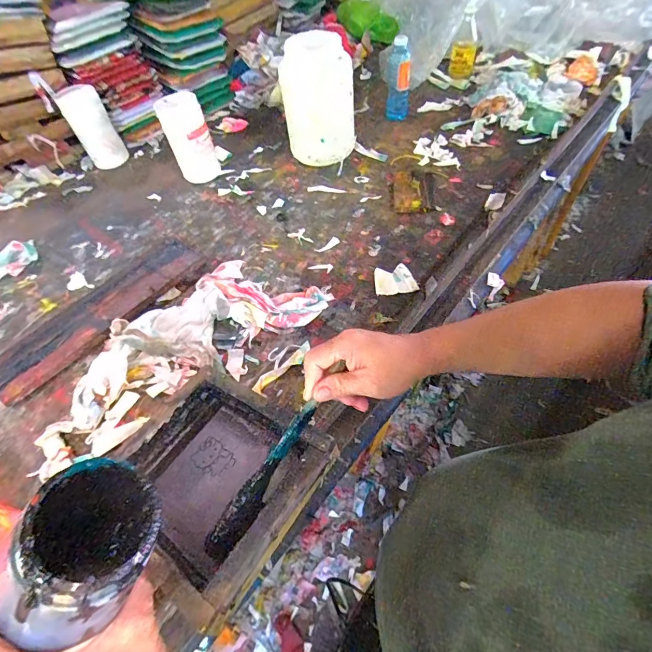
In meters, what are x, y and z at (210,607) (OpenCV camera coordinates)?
(-0.112, 0.273, 0.366)

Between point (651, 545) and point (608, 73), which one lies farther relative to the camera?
point (608, 73)

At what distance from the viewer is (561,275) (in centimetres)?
216.8

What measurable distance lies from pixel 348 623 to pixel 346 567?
15.3cm

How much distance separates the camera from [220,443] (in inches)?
21.04

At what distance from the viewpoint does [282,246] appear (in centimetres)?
79.8

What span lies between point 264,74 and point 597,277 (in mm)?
2198

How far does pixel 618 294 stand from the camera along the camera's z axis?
0.375 metres

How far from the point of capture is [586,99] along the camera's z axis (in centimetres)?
109.5

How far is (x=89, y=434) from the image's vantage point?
1.874 feet

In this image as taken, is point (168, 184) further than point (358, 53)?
No

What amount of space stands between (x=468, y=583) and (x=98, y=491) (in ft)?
0.917

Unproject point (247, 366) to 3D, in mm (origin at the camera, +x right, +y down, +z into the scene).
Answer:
(-129, 67, 627)

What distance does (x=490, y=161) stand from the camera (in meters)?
0.929

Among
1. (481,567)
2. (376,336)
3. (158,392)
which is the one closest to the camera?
(481,567)

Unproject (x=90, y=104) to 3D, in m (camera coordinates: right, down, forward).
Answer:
(-0.601, -0.567, 0.967)

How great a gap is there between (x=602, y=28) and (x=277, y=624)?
7.265 feet

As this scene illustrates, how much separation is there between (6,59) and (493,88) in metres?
1.263

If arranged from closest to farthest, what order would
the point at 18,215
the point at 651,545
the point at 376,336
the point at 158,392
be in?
the point at 651,545
the point at 376,336
the point at 158,392
the point at 18,215

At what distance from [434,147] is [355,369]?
0.784 meters

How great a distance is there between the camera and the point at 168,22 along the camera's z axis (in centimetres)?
103.5

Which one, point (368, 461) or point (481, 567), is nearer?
point (481, 567)

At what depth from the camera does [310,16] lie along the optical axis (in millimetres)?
1363
